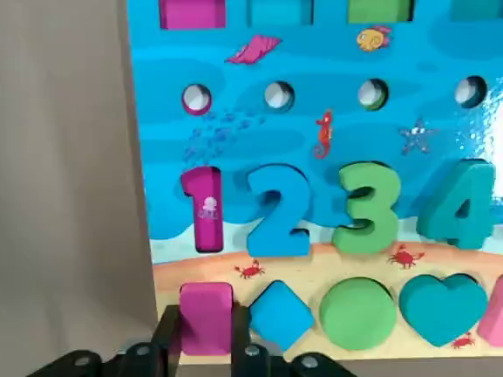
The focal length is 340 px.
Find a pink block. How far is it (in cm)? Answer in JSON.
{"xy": [205, 318], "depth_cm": 14.5}
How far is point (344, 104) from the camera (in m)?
0.14
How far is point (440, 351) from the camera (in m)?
0.17
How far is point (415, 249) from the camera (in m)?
0.16
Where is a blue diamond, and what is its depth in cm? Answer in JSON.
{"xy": [282, 312], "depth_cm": 16.3}
